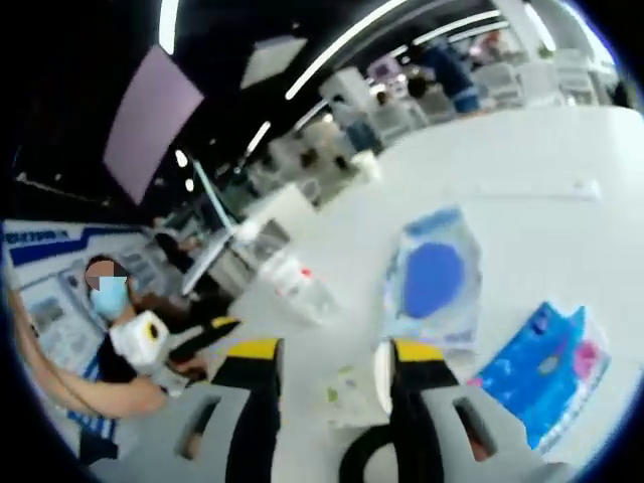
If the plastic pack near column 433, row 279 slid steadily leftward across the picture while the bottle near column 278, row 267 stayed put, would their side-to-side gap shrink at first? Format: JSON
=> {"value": "yes"}
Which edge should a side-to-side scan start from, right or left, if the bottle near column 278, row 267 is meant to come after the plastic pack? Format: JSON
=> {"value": "right"}
